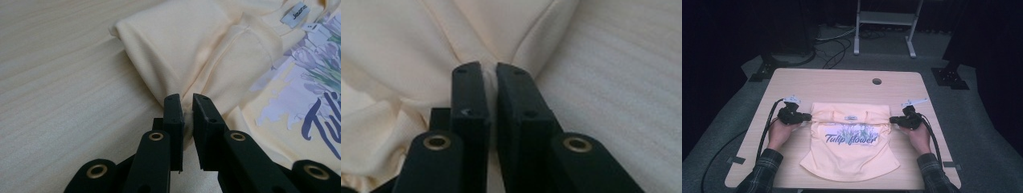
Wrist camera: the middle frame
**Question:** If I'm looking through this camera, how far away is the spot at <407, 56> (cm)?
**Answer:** 10.7

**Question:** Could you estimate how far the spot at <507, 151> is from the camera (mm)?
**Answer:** 81

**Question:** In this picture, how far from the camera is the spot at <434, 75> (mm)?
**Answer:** 102

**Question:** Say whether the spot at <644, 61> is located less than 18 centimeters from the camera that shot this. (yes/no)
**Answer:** Yes

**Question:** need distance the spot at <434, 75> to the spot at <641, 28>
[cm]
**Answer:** 8.2

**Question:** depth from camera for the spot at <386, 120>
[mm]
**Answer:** 98

